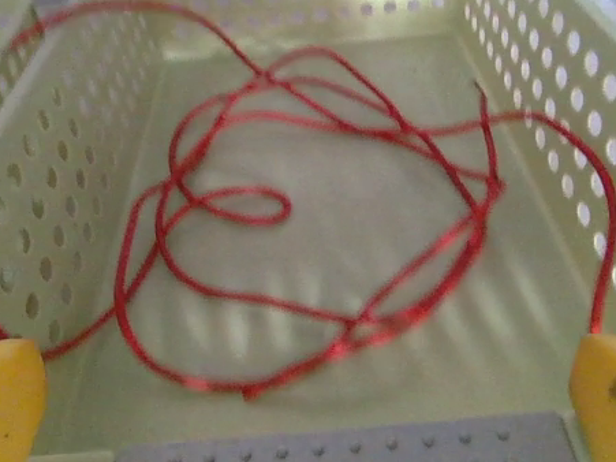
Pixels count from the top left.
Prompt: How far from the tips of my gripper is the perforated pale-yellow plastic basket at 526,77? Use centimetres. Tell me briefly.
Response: The perforated pale-yellow plastic basket at 526,77 sits 19.8 centimetres from the gripper's fingertips.

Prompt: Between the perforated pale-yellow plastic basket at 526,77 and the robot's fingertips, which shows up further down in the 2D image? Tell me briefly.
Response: In the 2D image, the robot's fingertips appear further down.

